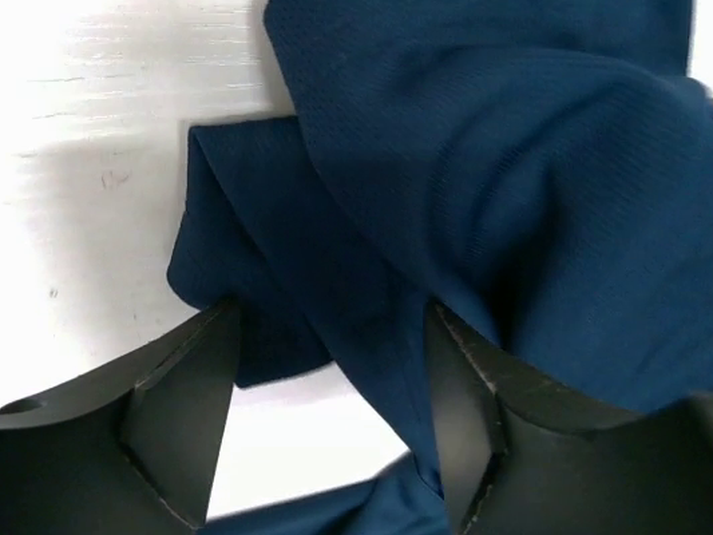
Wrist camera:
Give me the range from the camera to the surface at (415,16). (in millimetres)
around 119mm
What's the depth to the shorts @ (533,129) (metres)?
around 0.135m
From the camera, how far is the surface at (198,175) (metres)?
around 0.127m
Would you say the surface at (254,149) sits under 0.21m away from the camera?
yep
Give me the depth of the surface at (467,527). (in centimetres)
around 9.3cm
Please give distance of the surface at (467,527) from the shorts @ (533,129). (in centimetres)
around 9.5cm
